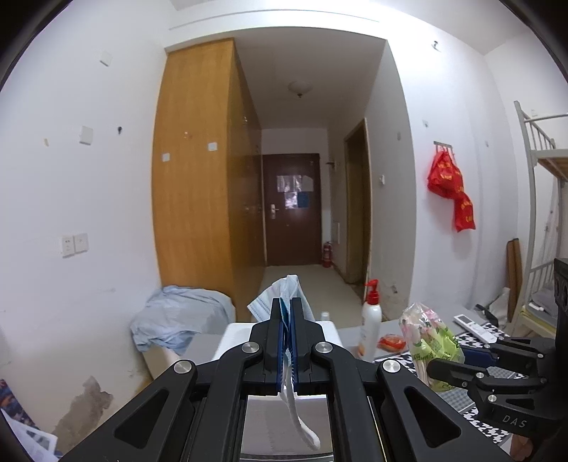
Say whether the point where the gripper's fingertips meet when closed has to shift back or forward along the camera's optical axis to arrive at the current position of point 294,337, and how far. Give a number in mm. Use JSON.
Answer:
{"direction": "back", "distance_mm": 42}

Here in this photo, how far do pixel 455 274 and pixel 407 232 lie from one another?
0.59 metres

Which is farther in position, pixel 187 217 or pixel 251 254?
pixel 251 254

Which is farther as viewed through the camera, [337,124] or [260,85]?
[337,124]

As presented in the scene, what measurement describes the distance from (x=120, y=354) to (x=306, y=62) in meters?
2.77

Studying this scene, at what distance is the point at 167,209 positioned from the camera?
4.470 feet

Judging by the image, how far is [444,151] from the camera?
1165mm

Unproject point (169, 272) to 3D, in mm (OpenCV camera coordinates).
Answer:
(-861, 186, 1452)

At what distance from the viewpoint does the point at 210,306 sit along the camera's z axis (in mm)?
1263

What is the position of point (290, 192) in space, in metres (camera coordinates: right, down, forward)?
(0.094, -0.976, 3.845)

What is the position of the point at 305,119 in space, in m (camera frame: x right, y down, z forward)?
(0.337, -2.137, 3.212)

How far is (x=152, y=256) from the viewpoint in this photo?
1.36m

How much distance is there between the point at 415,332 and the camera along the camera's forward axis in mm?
147

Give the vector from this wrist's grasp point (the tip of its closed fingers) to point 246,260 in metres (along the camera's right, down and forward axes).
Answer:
(-0.372, 0.088, 1.908)

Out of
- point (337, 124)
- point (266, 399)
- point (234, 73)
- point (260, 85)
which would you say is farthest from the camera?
point (337, 124)

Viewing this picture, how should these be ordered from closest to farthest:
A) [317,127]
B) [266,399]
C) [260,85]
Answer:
[266,399]
[260,85]
[317,127]

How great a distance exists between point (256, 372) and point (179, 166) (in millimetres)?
1553

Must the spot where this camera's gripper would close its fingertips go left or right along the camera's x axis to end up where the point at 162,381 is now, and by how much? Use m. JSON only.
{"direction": "left", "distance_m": 0.042}

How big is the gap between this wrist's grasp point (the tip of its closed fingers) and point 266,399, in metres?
0.14

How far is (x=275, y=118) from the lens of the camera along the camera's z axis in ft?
10.37

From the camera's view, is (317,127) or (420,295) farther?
(317,127)

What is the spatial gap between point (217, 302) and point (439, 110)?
2.18m

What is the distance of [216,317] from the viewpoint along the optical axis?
1222 mm

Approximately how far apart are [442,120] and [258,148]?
273.5 cm

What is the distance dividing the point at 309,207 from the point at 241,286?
2.51m

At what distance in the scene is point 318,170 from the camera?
12.385 feet

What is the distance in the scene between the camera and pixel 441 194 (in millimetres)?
1223
